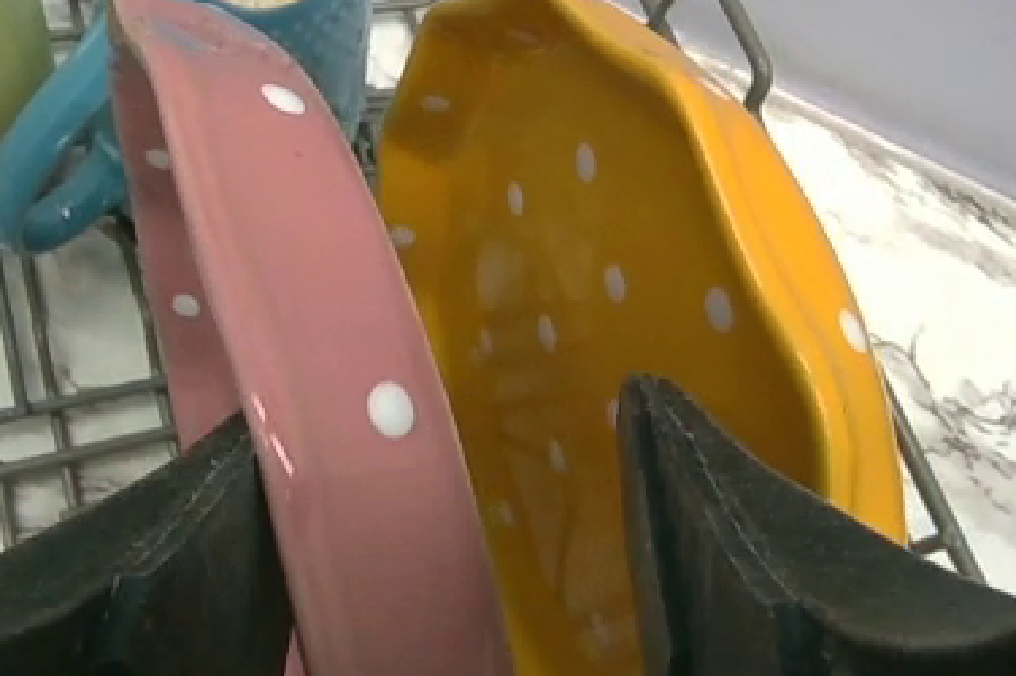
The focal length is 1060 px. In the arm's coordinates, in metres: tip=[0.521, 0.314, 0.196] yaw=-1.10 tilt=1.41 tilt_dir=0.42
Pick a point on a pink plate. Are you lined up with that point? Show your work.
Pink plate: pixel (276, 282)
Where the gripper would land, going straight down: (329, 649)
Gap right in the image ≈ -0.031 m
Gap up in the image ≈ 0.001 m
Image right, in the arm's axes = (cos(yaw), sin(yaw)) = (cos(-1.10), sin(-1.10)) = (0.454, -0.891)
Image up, in the arm's axes = (-sin(yaw), cos(yaw)) = (0.891, 0.454)
Move = gap right × image right + gap up × image up = -0.031 × (0.454, -0.891) + 0.001 × (0.891, 0.454) = (-0.013, 0.028) m
New position = tip + move = (0.521, 0.314) + (-0.013, 0.028) = (0.508, 0.342) m
Length of the move = √((-0.013)² + 0.028²) = 0.031 m
Lined up (within 0.02 m)? 0.031 ≥ 0.02, so no
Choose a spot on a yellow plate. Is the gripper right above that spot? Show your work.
Yellow plate: pixel (601, 223)
Where the gripper would land, going straight down: (329, 649)
Gap right in the image ≈ 0.032 m
Gap up in the image ≈ 0.057 m
Image right, in the arm's axes = (cos(yaw), sin(yaw)) = (cos(-1.10), sin(-1.10)) = (0.454, -0.891)
Image up, in the arm's axes = (-sin(yaw), cos(yaw)) = (0.891, 0.454)
Move = gap right × image right + gap up × image up = 0.032 × (0.454, -0.891) + 0.057 × (0.891, 0.454) = (0.065, -0.003) m
New position = tip + move = (0.521, 0.314) + (0.065, -0.003) = (0.586, 0.311) m
Length of the move = √(0.065² + (-0.003)²) = 0.065 m
Lined up (within 0.02 m)? 0.065 ≥ 0.02, so no
